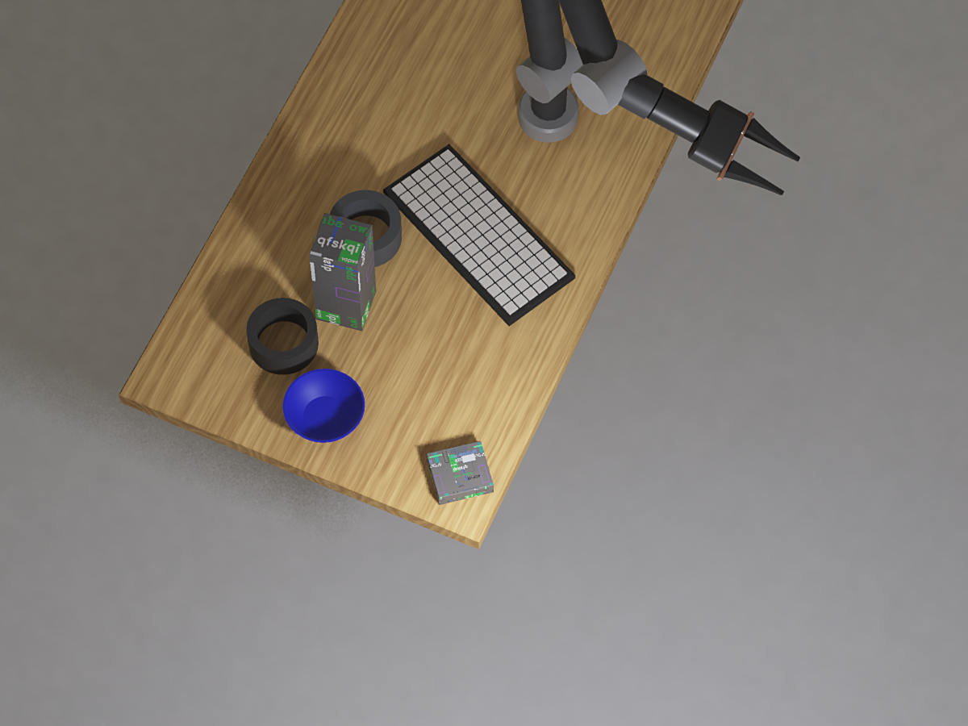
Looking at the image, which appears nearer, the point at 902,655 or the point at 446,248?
the point at 446,248

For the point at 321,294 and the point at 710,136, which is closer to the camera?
the point at 710,136

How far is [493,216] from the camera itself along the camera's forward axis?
3.89m

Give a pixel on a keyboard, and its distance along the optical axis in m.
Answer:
(479, 235), 3.873 m

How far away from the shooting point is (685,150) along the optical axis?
187.90 inches

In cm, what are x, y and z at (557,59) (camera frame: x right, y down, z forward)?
(10.9, -45.2, 381.8)

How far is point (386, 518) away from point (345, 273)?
850 mm

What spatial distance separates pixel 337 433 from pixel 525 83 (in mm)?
611

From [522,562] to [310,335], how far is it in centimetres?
80.3

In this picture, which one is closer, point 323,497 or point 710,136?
point 710,136

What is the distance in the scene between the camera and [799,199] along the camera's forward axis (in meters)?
4.72

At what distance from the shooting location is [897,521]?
4.43 metres

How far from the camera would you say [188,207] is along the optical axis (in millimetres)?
4708

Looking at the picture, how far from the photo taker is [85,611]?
14.237ft

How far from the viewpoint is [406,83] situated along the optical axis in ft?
13.19

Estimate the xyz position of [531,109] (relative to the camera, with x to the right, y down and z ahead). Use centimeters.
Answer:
(7.3, -39.2, 395.7)

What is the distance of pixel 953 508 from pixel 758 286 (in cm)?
54.1

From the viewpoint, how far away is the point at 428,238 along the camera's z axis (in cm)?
387.7
